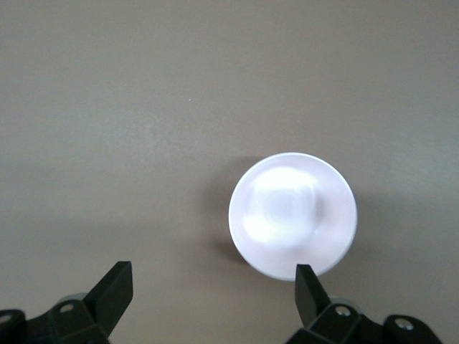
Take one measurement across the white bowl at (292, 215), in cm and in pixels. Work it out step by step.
Real size ≈ 12.4 cm
Opposite edges: (229, 228), (355, 202)
Apparent size = √((355 − 229)² + (228 − 202)²) = 129 px
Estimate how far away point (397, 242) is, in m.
0.307
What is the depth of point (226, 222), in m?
0.309
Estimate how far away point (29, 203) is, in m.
0.307
